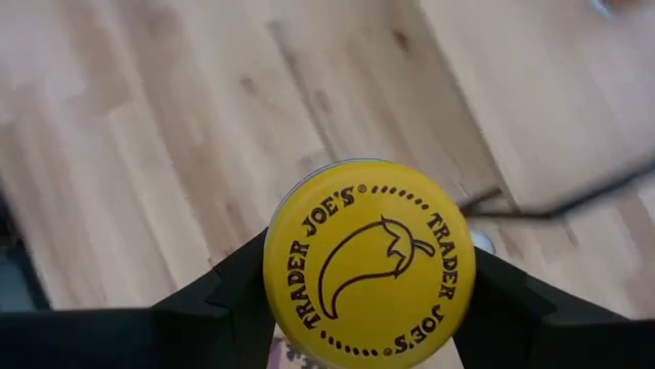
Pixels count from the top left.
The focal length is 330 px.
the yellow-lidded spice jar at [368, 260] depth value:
72 millimeters
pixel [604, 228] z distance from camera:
376 millimeters
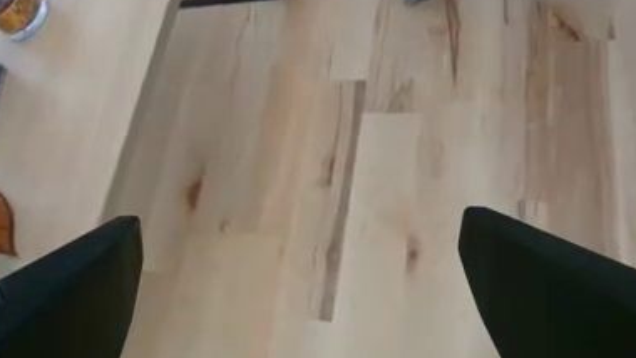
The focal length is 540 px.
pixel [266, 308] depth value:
409 millimeters
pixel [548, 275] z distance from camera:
85 millimeters
